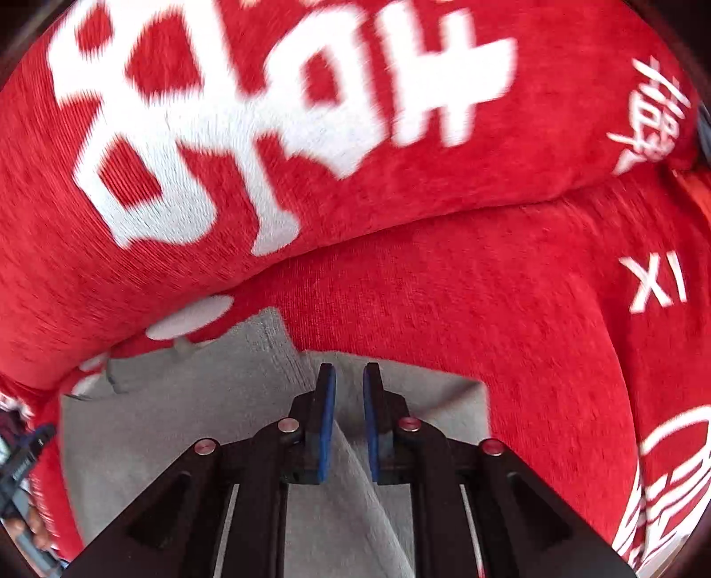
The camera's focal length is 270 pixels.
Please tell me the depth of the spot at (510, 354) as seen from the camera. ~12.9 cm.
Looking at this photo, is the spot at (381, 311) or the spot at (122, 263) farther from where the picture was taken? The spot at (381, 311).
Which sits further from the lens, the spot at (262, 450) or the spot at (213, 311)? The spot at (213, 311).
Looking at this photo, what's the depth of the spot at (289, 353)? ~12.8 cm.
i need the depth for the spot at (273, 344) ~13.1 cm.
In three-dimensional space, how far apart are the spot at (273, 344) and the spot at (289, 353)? ~1.0 cm.
